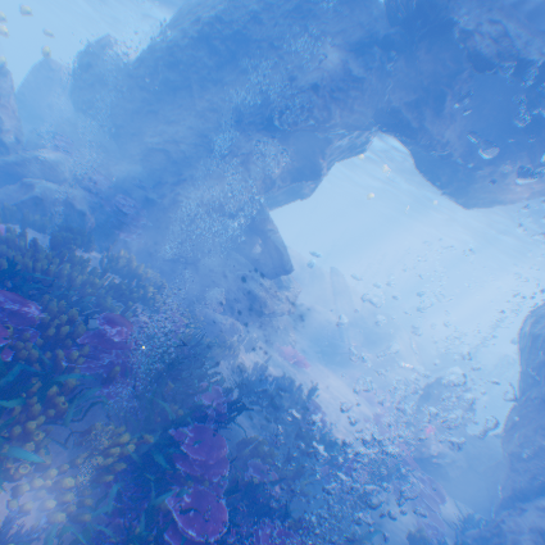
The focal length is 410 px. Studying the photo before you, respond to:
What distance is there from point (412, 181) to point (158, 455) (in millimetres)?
34359

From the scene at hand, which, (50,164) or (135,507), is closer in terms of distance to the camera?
(135,507)

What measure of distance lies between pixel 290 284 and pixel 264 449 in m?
9.31

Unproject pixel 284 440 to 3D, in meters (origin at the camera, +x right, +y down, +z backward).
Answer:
(0.31, 5.13, -12.19)

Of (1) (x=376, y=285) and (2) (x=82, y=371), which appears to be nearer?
(2) (x=82, y=371)

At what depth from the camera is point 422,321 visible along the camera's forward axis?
4545cm

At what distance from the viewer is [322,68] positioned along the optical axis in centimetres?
1363

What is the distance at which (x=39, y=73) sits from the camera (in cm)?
2223

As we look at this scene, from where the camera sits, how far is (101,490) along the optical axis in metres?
6.14

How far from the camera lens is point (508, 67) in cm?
1112

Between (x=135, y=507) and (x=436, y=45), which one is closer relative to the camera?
(x=135, y=507)

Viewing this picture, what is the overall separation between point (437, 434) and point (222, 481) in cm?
1094

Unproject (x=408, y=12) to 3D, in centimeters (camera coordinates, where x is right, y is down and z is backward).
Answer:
(368, -717, -1243)

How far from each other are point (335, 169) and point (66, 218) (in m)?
45.0

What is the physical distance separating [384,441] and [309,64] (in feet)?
42.2

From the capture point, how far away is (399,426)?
1747 centimetres

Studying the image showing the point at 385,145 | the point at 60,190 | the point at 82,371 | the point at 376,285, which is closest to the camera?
the point at 82,371

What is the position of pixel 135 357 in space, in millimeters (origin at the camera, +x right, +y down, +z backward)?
(-2843, 1751, -8097)

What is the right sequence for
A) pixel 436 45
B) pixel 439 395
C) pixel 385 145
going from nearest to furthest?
pixel 436 45, pixel 439 395, pixel 385 145

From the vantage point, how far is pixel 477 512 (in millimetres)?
14962

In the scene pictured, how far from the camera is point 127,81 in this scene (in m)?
17.9

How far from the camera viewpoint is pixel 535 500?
1122cm

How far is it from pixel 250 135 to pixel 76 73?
391 inches
